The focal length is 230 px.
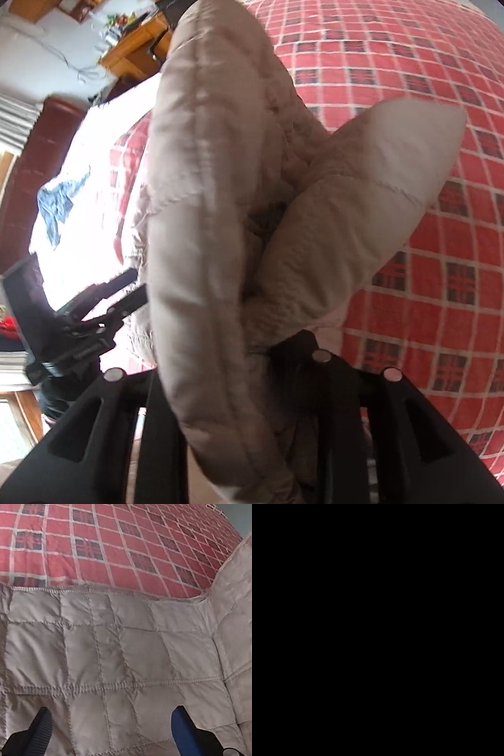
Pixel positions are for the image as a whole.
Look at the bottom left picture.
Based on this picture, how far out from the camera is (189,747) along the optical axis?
91mm

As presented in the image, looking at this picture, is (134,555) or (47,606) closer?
(47,606)

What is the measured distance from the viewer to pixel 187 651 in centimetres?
25.1

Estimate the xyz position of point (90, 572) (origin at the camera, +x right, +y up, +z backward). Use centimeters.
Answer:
(-5.0, 8.3, -31.6)

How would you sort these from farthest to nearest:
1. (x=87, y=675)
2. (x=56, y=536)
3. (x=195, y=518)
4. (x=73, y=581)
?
(x=195, y=518) → (x=56, y=536) → (x=73, y=581) → (x=87, y=675)

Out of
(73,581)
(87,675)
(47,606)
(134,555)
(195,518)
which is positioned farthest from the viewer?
(195,518)

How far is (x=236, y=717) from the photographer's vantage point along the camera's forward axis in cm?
23.1

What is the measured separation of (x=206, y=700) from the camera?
0.221m

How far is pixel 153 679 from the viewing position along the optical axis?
0.683 feet

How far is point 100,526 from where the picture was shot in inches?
15.72

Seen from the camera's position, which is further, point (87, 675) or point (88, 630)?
point (88, 630)

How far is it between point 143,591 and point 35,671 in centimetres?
21.4

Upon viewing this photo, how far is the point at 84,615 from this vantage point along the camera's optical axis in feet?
0.726

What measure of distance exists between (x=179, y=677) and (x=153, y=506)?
20.84 inches

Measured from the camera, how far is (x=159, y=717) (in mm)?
188

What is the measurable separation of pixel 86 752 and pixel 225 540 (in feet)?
2.578

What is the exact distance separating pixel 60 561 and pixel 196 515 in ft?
2.082

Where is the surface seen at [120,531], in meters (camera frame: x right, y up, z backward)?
(-0.010, 0.193, -0.414)

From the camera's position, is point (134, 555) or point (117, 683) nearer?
point (117, 683)

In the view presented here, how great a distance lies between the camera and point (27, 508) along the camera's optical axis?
0.352 m

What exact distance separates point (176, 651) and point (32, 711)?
0.160 meters

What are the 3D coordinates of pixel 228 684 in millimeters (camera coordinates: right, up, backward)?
(127, -64, -254)
